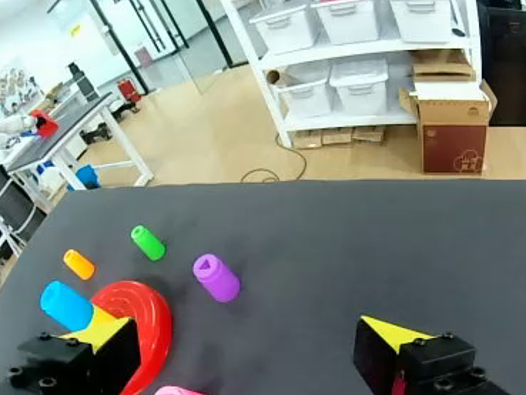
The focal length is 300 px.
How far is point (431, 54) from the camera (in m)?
1.153
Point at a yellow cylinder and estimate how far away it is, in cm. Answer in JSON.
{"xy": [76, 261], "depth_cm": 45.3}
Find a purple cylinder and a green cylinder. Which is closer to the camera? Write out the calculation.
Purple cylinder: pixel (211, 270), depth ≈ 31.4 cm
Green cylinder: pixel (151, 247), depth ≈ 41.6 cm
Depths: 31.4 < 41.6
Closer to the camera: purple cylinder
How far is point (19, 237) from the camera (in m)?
1.773
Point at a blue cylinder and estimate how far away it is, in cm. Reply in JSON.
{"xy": [63, 304], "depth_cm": 27.5}
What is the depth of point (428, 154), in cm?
118.3
